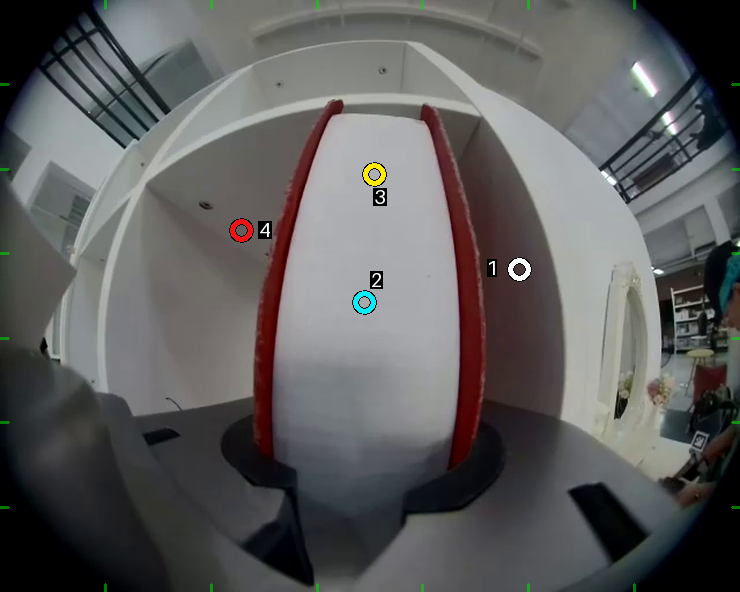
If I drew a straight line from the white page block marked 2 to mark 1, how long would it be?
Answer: Looks like 68 millimeters.
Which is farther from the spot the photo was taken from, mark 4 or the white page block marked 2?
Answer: Looks like mark 4.
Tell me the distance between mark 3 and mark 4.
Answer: Estimated: 191 millimeters.
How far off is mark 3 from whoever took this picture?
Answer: I'd say 62 millimeters.
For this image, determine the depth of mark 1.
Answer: I'd say 61 millimeters.
